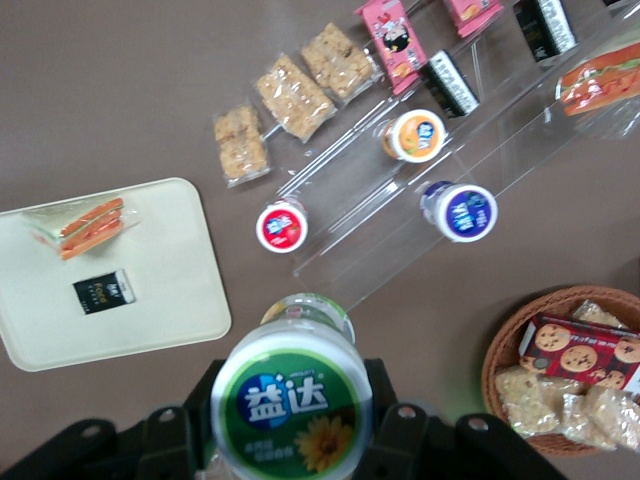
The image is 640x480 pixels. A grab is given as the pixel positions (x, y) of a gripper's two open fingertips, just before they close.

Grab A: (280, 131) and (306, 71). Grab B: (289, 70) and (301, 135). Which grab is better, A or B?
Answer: A

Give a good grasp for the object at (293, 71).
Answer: [[286, 135], [311, 74]]

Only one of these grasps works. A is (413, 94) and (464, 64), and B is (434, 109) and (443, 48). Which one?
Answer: A

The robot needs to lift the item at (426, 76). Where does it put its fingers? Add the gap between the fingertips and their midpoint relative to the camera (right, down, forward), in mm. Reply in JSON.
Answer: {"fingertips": [[429, 51], [465, 120]], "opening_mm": 89, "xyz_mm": [144, -179, 446]}

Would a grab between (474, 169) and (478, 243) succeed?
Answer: Yes

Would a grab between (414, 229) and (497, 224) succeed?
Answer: Yes

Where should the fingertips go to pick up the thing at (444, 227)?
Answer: [[441, 244], [473, 174]]

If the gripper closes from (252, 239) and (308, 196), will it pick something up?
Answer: Yes

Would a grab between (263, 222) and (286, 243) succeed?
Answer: No

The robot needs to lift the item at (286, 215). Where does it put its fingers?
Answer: [[256, 207], [311, 241]]

